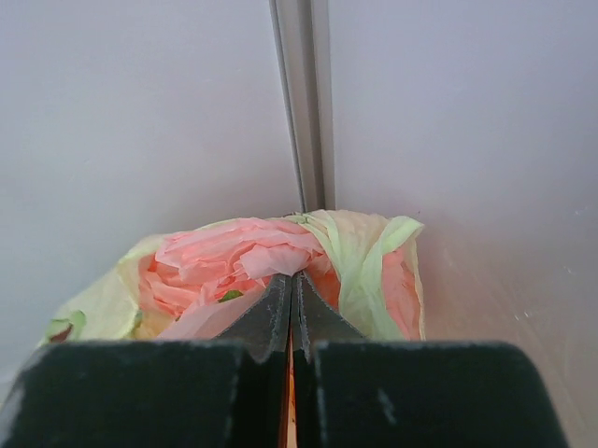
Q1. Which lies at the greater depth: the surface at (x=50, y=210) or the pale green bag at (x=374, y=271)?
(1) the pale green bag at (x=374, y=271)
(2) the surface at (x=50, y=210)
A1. (2) the surface at (x=50, y=210)

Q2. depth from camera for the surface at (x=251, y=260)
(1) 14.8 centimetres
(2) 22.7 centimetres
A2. (1) 14.8 centimetres

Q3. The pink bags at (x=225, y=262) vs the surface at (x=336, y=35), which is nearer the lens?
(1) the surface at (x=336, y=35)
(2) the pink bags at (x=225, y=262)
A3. (2) the pink bags at (x=225, y=262)

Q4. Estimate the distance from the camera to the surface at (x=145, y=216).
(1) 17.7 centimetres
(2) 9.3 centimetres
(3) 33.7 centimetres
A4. (3) 33.7 centimetres

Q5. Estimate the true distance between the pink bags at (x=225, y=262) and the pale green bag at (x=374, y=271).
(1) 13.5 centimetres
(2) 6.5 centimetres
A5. (2) 6.5 centimetres

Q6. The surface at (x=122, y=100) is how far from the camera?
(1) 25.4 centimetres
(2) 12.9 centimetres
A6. (1) 25.4 centimetres

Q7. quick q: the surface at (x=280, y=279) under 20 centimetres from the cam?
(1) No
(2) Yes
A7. (2) Yes

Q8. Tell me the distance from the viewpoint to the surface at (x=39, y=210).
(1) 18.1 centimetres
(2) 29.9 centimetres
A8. (2) 29.9 centimetres

